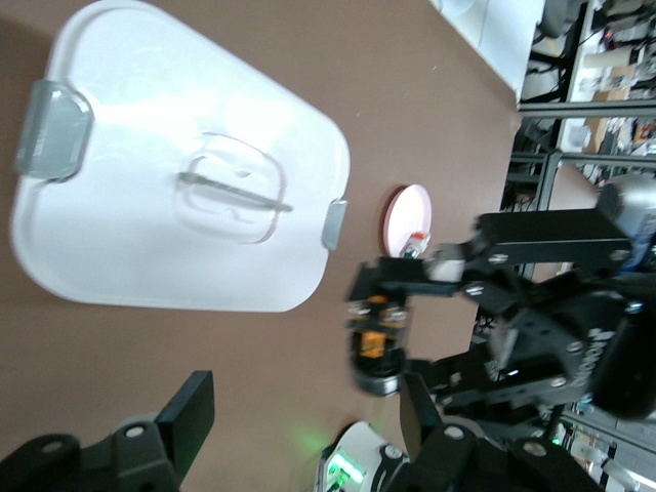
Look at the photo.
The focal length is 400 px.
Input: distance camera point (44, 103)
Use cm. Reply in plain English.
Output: The distance from the camera to point (44, 103) is 26.2 centimeters.
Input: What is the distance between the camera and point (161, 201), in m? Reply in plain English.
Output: From the viewpoint of this photo, point (161, 201) is 0.333 meters away.
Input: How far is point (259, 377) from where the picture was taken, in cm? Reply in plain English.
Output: From where the picture was taken, point (259, 377) is about 67.1 centimeters away.
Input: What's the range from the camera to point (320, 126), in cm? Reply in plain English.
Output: The camera sees point (320, 126) at a depth of 44.8 centimeters.
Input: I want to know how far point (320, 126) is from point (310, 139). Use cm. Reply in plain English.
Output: Point (320, 126) and point (310, 139) are 2.1 centimeters apart.
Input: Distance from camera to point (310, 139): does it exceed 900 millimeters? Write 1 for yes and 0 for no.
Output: 0
